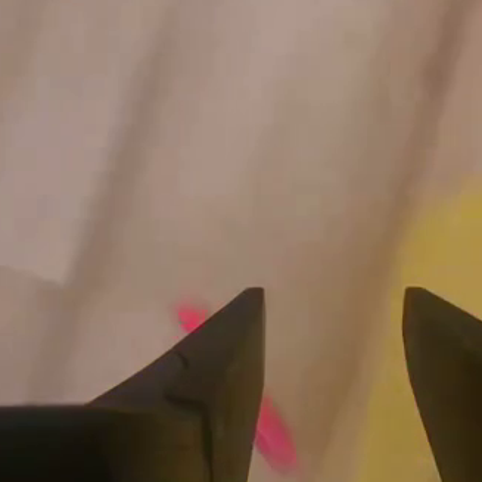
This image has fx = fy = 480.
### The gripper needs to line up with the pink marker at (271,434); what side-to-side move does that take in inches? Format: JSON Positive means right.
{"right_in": -0.8}

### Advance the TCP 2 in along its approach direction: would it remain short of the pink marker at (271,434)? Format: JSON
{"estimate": true}

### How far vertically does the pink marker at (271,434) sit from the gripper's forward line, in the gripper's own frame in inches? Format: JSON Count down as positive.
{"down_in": 4.5}

